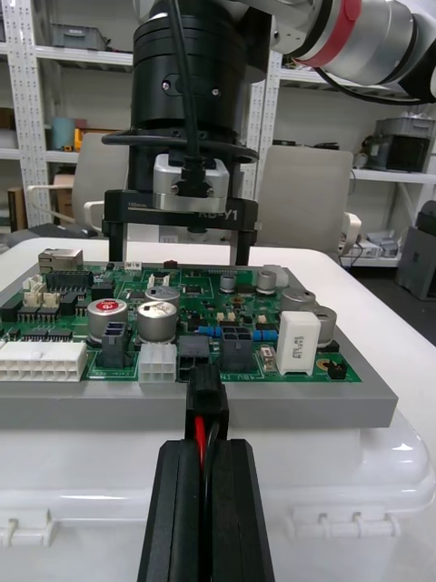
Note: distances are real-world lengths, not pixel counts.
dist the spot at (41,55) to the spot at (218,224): 98.6 in
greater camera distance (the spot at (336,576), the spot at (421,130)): The spot at (421,130)
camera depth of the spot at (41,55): 82.7 in
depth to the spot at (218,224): 10.4 in
